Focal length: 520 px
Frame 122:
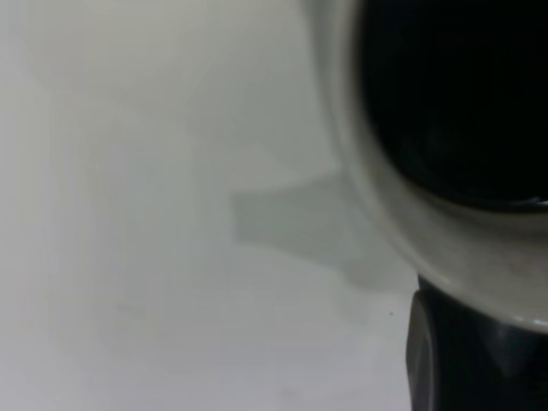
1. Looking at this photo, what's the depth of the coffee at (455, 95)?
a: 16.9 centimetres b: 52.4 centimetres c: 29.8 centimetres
a
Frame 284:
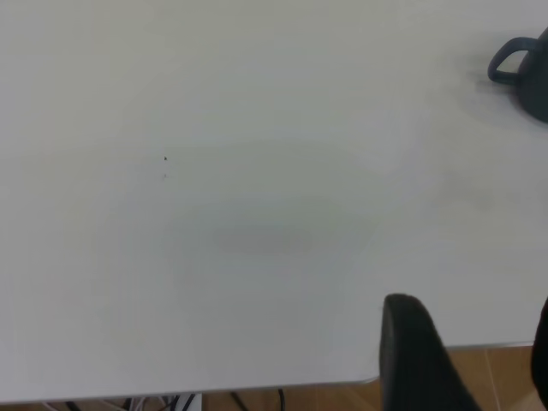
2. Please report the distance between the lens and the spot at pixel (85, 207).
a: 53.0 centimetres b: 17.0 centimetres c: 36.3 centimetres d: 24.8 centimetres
a
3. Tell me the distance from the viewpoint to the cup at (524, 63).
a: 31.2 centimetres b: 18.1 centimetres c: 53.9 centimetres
c
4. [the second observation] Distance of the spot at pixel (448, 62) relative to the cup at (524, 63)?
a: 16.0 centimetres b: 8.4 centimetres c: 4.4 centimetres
b
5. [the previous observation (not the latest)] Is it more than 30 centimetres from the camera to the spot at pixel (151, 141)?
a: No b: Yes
a
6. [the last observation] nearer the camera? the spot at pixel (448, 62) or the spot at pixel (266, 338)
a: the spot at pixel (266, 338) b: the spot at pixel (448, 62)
a
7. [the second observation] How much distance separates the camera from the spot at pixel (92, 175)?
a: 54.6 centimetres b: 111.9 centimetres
a
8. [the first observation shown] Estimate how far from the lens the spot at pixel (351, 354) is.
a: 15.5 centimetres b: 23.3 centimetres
b
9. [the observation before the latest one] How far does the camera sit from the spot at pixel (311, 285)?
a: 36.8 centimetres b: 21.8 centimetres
b
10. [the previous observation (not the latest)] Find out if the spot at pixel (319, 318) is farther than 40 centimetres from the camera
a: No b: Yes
a
